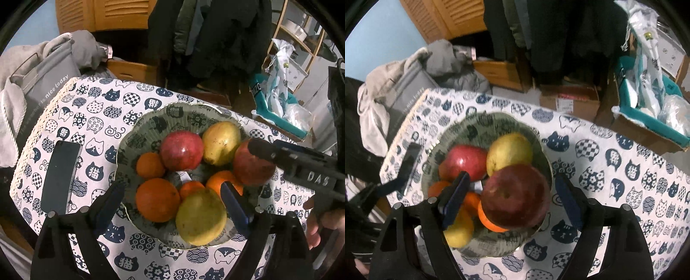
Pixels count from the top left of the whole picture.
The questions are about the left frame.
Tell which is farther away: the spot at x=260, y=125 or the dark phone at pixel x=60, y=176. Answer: spot at x=260, y=125
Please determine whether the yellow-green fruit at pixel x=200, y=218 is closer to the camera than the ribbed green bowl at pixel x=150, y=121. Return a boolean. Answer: True
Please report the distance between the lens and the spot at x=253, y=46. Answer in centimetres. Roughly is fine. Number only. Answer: 32
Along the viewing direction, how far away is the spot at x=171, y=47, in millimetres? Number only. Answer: 402
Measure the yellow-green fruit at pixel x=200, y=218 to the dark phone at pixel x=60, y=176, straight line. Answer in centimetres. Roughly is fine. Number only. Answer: 25
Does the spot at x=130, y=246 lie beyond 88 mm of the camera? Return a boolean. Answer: True
